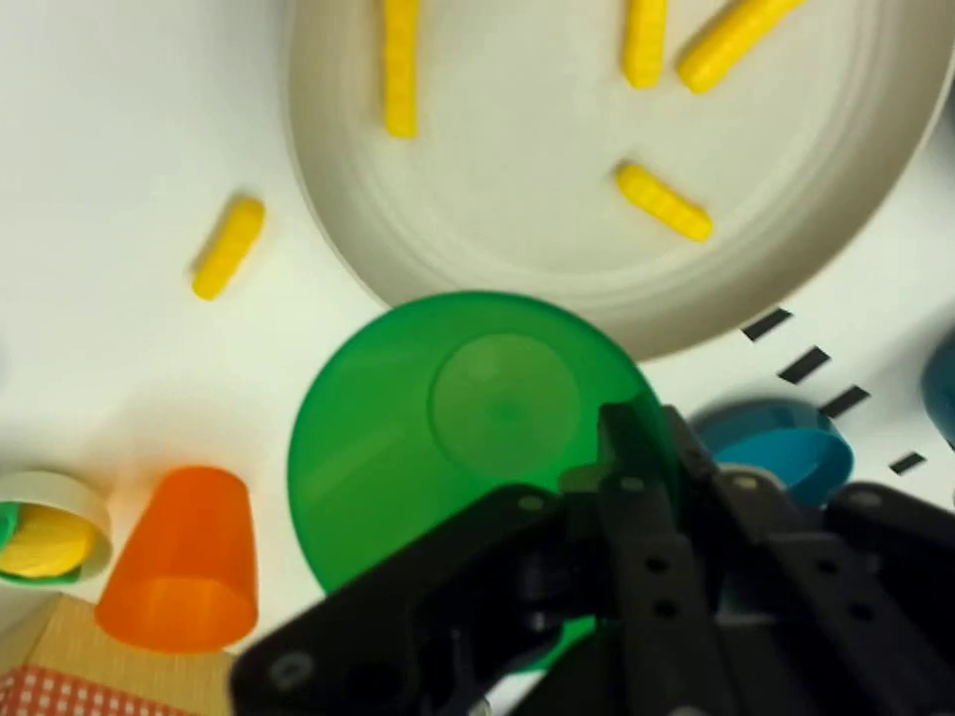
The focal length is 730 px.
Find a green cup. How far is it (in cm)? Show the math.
Position in the image: (401, 429)
Endpoints: (287, 483), (610, 340)
Apparent size = sqrt((610 - 287)**2 + (483 - 340)**2) = 353 px
Actual size ~ 8.3 cm
Distance = focal length * actual size / apparent size = 730 * 8.3 / 353 = 17.2 cm
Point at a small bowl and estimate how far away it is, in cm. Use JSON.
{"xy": [27, 527], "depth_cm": 38.6}
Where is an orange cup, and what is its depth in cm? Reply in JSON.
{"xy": [182, 558], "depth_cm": 36.9}
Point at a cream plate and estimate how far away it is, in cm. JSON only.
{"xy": [511, 199], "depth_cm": 32.4}
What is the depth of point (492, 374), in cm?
17.7
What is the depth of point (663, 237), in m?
0.348
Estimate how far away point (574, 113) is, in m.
0.301
